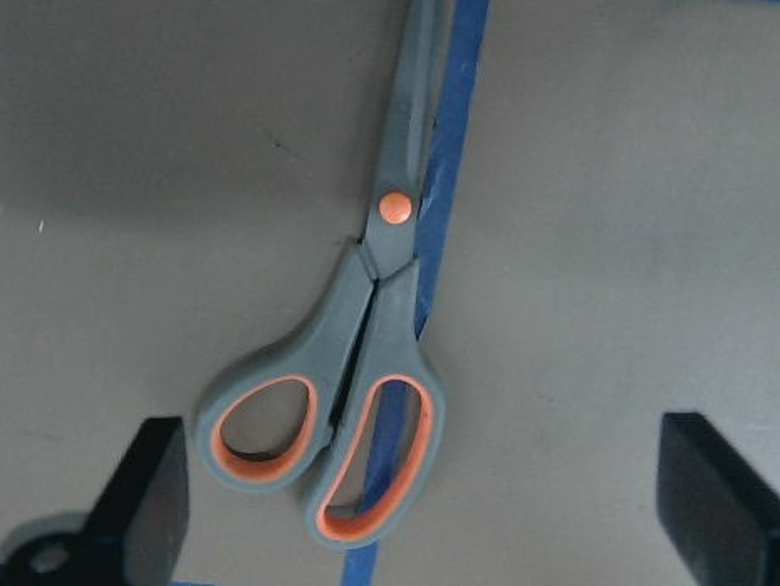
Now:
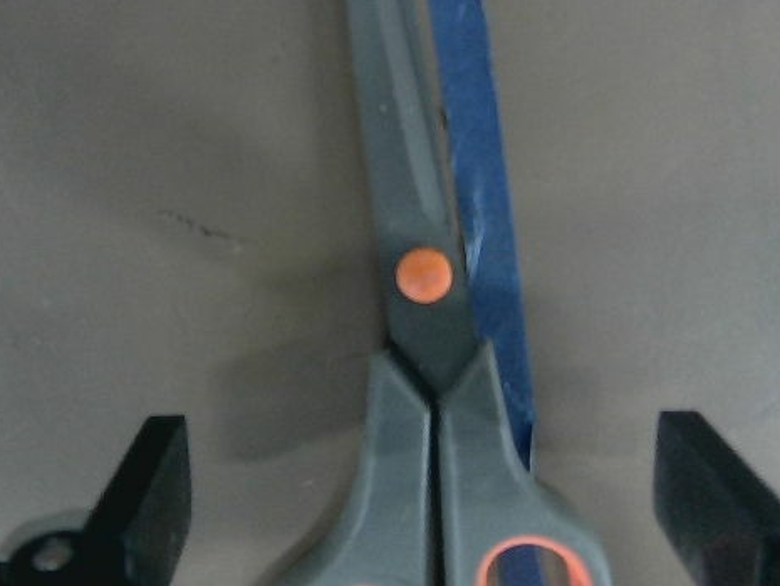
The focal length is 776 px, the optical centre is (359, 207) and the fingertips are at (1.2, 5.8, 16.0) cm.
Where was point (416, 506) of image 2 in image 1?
[347, 340]
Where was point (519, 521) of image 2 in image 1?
[403, 366]
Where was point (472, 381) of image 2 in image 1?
[401, 278]
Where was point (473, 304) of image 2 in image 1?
[417, 234]
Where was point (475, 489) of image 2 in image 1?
[384, 340]
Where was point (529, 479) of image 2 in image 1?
[416, 344]
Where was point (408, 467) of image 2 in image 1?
[350, 316]
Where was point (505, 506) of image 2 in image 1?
[398, 355]
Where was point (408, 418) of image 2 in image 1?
[359, 288]
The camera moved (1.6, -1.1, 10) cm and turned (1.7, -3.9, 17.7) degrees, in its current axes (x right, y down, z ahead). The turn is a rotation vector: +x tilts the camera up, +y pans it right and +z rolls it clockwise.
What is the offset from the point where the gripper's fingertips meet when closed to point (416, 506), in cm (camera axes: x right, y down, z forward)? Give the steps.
Match in image 1: (347, 340)
Lens distortion: small
With the camera's turn undone = (347, 340) rotated by (-1.7, 3.9, -17.7) degrees = (444, 353)
Disparity in y = 353 - 506 = -153 px
Pixels from centre = 353 - 207 = 146 px
Depth = (focal length × move down - pixels from centre × move ahead) / disparity = (776 × (-1.1) - 146 × 10) / (-153) = (-853.6 - 1460) / (-153) = -2313.6 / (-153) = 15.1 cm
Right of the camera = (x - centre x) × depth / focal length = (416 - 359) × 15.1 / 776 = 1.1 cm
Down from the camera = (y - centre y) × depth / focal length = (506 - 207) × 15.1 / 776 = 5.8 cm
Offset = (right, down, depth) - fingertips = (1.1, 5.8, 15.1) - (1.2, 5.8, 16.0) = (-0.1, 0.0, -0.9) cm
Between the fingers? yes
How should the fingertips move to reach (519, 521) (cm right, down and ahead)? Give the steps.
Match in image 1: (403, 366)
Lens distortion: small
With the camera's turn undone = (403, 366) rotated by (-1.7, 3.9, -17.7) degrees = (507, 362)
Disparity in y = 362 - 521 = -159 px
Pixels from centre = 362 - 207 = 155 px
Depth = (focal length × move down - pixels from centre × move ahead) / disparity = (776 × (-1.1) - 155 × 10) / (-159) = (-853.6 - 1550) / (-159) = -2403.6 / (-159) = 15.1 cm
Right of the camera = (x - centre x) × depth / focal length = (519 - 359) × 15.1 / 776 = 3.1 cm
Down from the camera = (y - centre y) × depth / focal length = (521 - 207) × 15.1 / 776 = 6.1 cm
Offset = (right, down, depth) - fingertips = (3.1, 6.1, 15.1) - (1.2, 5.8, 16.0) = (1.9, 0.3, -0.9) cm
Between the fingers? yes
